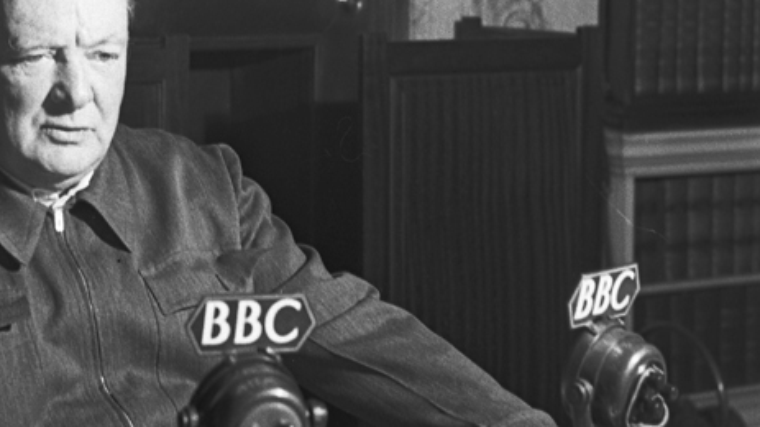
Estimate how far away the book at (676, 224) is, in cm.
345.1
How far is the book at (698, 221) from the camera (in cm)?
347.1
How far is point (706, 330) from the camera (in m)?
3.549
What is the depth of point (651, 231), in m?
3.404
